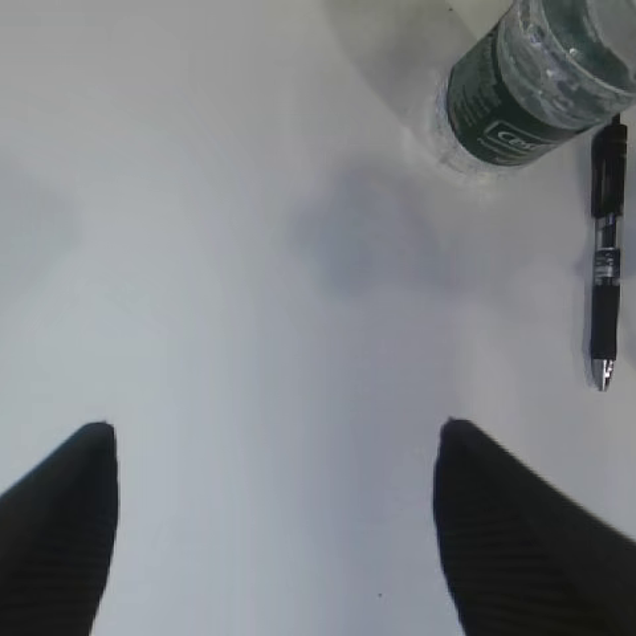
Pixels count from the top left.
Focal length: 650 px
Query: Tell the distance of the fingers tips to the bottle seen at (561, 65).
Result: About 0.192 m.
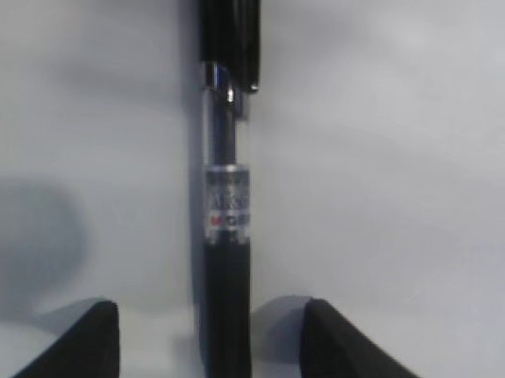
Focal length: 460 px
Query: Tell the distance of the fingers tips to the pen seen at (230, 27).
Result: About 0.074 m.
